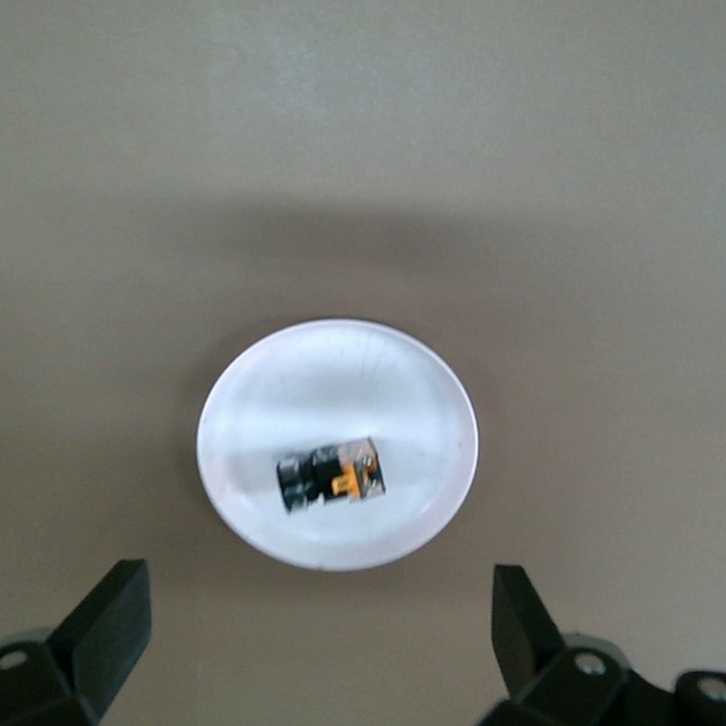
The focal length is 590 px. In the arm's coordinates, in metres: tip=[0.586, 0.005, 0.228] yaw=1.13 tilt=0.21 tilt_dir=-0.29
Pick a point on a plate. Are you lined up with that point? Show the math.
Plate: at (322, 381)
Where the gripper would land: (333, 347)
Offset right in the image ~ -0.008 m
Offset up in the image ~ -0.025 m
Image right, in the arm's axes = (cos(yaw), sin(yaw)) = (cos(1.13), sin(1.13)) = (0.427, 0.904)
Image up, in the arm's axes = (-sin(yaw), cos(yaw)) = (-0.904, 0.427)
Move = offset right * image right + offset up * image up = -0.008 * (0.427, 0.904) + (-0.025) * (-0.904, 0.427) = (0.019, -0.018) m
Target = tip + move = (0.586, 0.005) + (0.019, -0.018) = (0.605, -0.013) m
Distance to move = sqrt(0.019**2 + (-0.018)**2) = 0.026 m
Lined up (within 0.02 m)? 0.026 >= 0.02, so no
